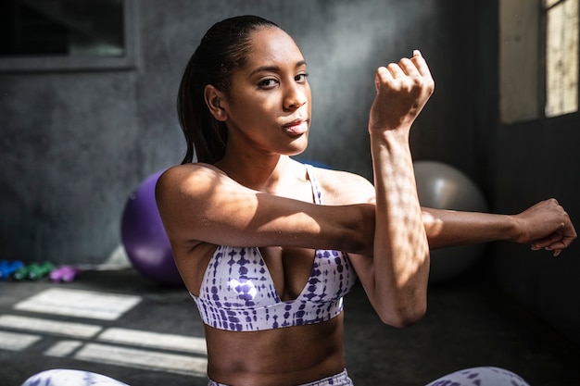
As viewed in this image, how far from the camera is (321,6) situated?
4.44 metres

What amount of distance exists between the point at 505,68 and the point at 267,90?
279cm

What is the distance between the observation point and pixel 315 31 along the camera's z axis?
4.45 meters

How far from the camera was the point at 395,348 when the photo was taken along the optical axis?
2572mm

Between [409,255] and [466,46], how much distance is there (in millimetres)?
3576

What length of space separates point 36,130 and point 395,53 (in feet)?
8.92

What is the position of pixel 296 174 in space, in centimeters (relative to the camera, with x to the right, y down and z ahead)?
(2, -4, 138)

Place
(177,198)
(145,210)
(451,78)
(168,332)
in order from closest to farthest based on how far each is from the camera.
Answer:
(177,198)
(168,332)
(145,210)
(451,78)

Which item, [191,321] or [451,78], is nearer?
[191,321]

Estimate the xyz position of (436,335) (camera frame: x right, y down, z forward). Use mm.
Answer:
(661, 642, 2730)

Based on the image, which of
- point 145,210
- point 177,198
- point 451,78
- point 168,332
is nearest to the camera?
point 177,198

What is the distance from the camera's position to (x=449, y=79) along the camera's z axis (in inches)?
173

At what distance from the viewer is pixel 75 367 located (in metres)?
2.45

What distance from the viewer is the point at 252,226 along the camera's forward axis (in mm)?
1122

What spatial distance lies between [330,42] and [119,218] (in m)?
2.05

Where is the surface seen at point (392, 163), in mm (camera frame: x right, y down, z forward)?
(183, -53, 1087)

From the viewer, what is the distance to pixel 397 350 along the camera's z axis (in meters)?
2.55

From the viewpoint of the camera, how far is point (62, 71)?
4484mm

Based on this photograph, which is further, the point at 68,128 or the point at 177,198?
the point at 68,128

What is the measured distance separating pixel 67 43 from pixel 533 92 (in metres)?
3.28

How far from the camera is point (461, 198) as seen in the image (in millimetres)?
3420

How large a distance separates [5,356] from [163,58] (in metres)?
2.59

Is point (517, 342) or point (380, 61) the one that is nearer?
point (517, 342)
